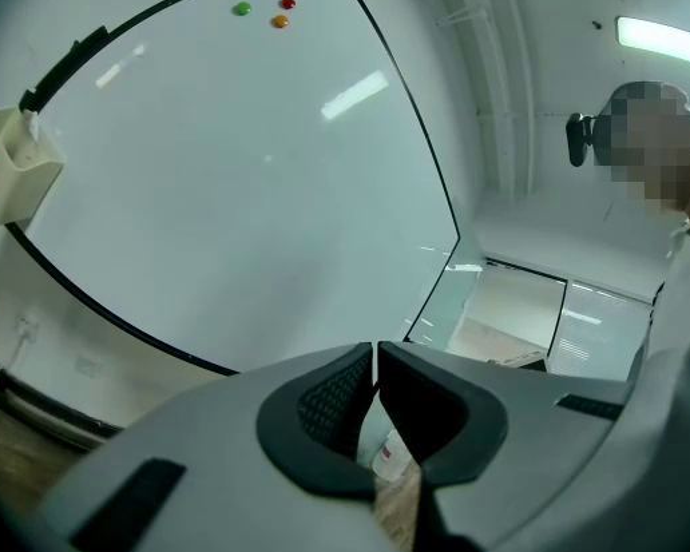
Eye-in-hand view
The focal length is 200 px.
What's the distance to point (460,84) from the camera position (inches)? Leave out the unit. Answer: 47.3
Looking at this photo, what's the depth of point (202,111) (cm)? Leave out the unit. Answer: 23.2
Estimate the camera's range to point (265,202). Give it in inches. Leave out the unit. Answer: 13.9
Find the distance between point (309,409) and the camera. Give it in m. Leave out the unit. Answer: 0.069
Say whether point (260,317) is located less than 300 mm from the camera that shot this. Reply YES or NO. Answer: NO.
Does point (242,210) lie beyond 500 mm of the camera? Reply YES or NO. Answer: NO.
